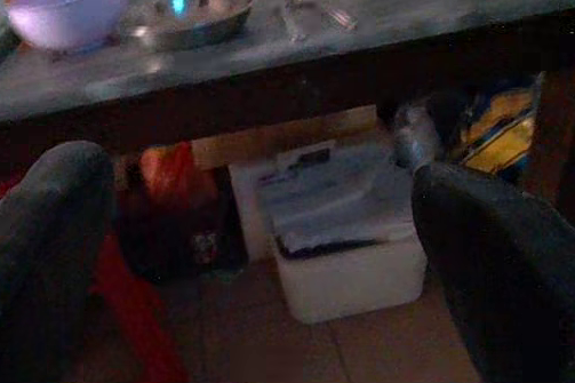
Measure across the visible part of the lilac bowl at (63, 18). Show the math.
Physical span ≈ 12.7 cm
Edges: (15, 30), (127, 3)
Span in pixels = √((127 - 15)² + (30 - 3)²) = 115 px
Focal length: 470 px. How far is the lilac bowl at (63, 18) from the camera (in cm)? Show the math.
Depth = focal length × physical span / span in pixels = 470 × 12.7 / 115 = 51.9 cm
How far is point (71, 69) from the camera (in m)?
0.493
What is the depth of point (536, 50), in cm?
47.9
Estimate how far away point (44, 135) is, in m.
0.453
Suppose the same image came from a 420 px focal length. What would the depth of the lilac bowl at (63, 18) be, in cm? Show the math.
Depth = focal length × physical span / span in pixels = 420 × 12.7 / 115 = 46.4 cm
